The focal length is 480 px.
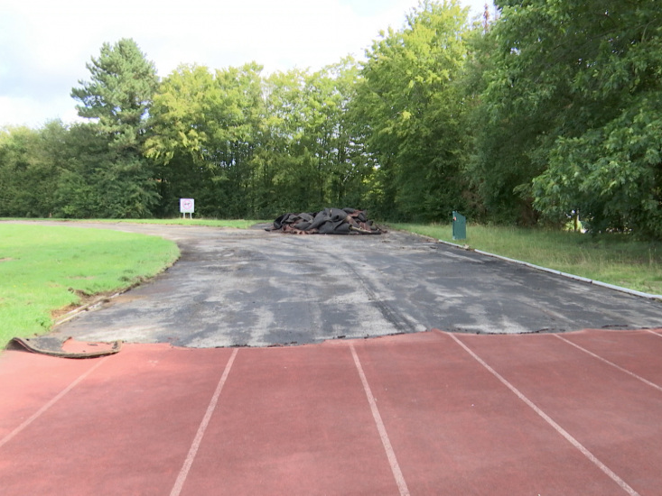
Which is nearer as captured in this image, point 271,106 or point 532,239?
point 532,239

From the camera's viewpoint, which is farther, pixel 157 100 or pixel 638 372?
pixel 157 100

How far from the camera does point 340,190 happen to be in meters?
43.8

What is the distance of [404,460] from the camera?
10.8ft

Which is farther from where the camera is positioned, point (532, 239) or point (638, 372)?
point (532, 239)

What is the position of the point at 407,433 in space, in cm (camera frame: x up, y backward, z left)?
(-143, -368, -59)

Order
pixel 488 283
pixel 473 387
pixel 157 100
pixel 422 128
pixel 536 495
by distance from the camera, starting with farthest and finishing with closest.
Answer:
pixel 157 100
pixel 422 128
pixel 488 283
pixel 473 387
pixel 536 495

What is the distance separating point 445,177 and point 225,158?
2333 cm

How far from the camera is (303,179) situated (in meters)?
44.0

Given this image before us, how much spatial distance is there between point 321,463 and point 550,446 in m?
1.67

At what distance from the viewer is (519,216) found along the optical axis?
2857 centimetres

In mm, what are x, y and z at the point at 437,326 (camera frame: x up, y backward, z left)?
(-1112, -6773, -1519)

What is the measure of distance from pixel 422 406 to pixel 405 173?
3144 centimetres

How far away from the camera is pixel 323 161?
140 feet

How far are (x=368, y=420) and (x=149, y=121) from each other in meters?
44.9

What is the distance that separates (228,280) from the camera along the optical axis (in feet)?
34.8

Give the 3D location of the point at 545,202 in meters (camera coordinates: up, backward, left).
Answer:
(1.21, -12.59, -5.69)

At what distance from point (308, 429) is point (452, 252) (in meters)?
13.4

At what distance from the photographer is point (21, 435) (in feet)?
12.3

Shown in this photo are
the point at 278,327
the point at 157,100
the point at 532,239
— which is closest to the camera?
the point at 278,327

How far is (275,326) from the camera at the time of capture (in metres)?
6.78

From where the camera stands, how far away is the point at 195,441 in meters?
3.60

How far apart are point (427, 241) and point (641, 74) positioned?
34.3 feet
